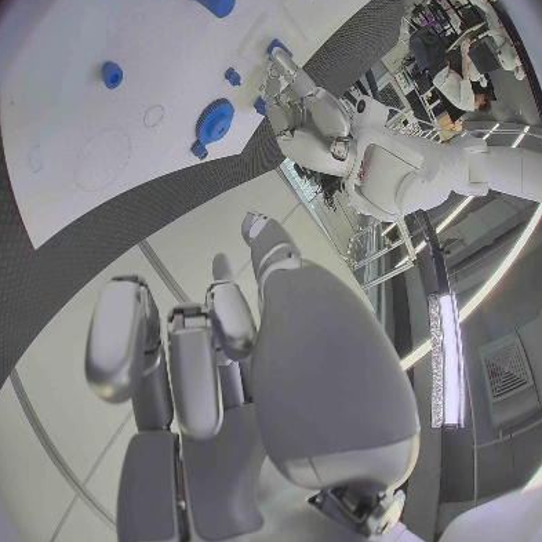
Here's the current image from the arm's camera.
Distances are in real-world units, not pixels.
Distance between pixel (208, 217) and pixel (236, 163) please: 0.731 meters
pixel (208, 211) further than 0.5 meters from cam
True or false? true
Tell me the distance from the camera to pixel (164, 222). 0.377 meters
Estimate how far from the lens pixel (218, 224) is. 1.147 meters
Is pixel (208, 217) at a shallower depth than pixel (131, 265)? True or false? false
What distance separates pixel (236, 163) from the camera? 0.452 meters
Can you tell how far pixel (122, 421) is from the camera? 0.721 meters
